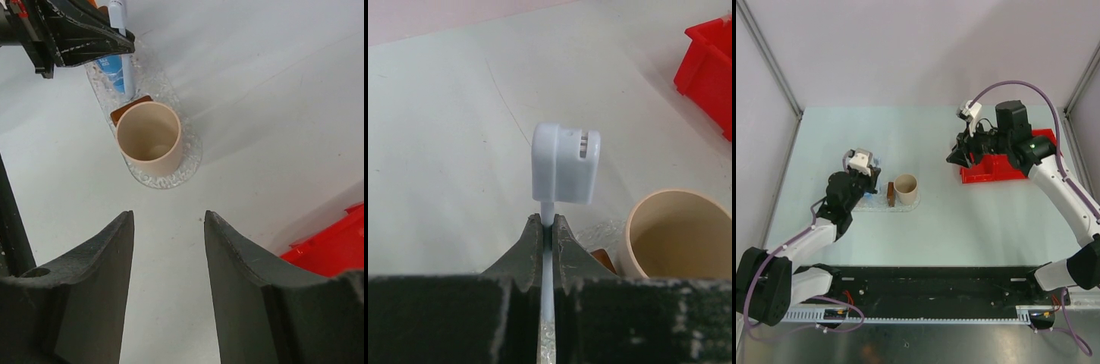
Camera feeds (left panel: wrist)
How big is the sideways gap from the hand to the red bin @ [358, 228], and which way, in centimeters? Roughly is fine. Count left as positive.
-25
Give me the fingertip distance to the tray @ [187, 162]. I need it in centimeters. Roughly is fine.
30
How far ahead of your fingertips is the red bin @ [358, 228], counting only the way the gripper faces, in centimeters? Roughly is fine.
12
